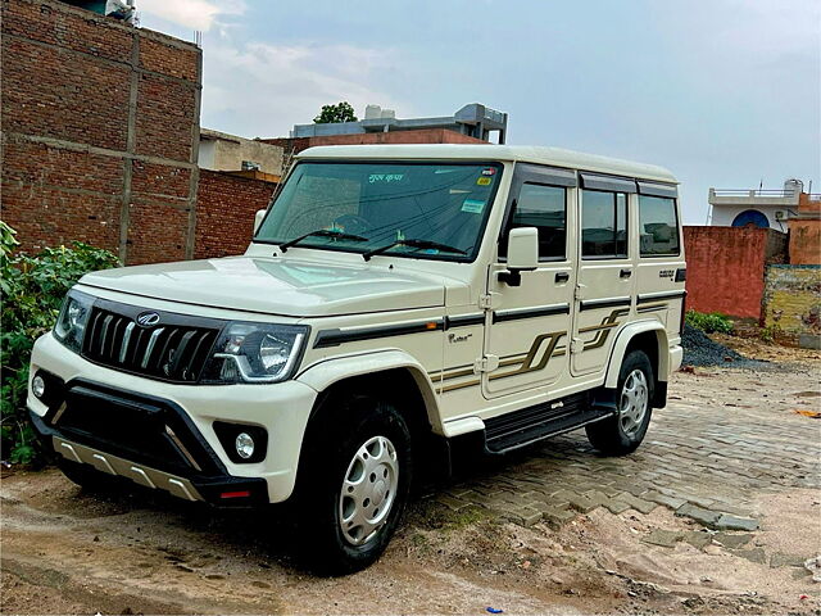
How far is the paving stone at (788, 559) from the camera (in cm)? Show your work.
Edge pixels: (769, 560), (807, 559)
True size ≈ 23.6 cm
Size in the image = √((807 − 769)² + (560 − 559)²) = 38 px
Focal length ≈ 830 px
Distance = focal length × true size ÷ size in the image = 830 × 23.6 ÷ 38 = 515.5 cm
